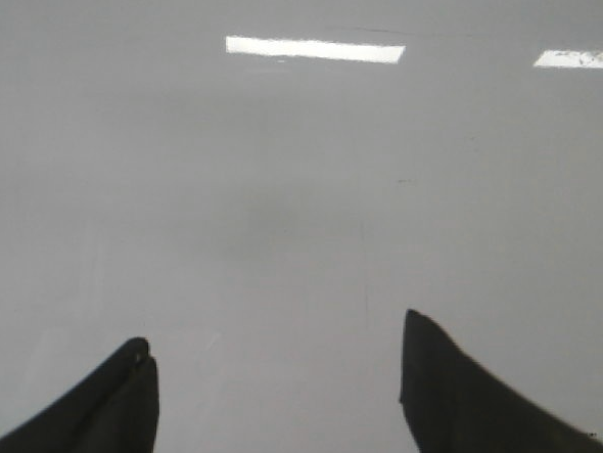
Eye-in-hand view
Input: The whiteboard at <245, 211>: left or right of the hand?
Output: left
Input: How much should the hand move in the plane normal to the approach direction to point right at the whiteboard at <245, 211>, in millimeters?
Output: left: 24, then down: 41
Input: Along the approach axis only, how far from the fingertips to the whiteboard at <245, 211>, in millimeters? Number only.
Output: 245
